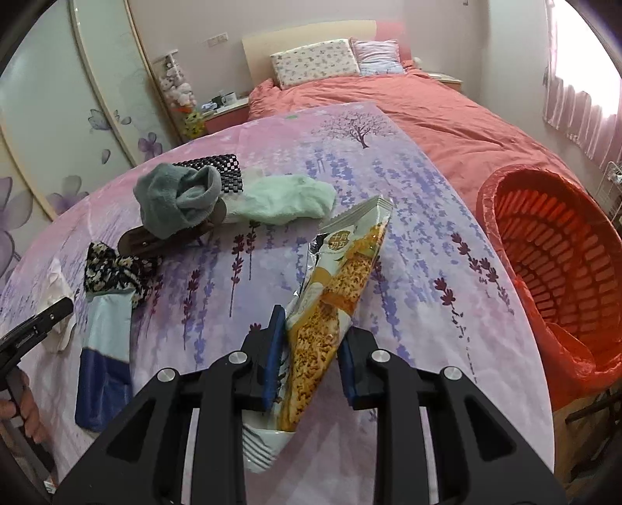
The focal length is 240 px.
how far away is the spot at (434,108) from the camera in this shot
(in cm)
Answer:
It's about 96.6 centimeters away.
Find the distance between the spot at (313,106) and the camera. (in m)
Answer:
1.135 meters, roughly.
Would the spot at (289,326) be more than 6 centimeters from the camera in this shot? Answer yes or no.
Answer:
Yes.
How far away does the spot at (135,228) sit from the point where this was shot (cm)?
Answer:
About 17.0 centimeters from the camera.
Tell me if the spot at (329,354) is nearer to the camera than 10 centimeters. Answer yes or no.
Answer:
Yes.
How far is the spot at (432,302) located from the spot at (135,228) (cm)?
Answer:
approx 23.6 centimeters
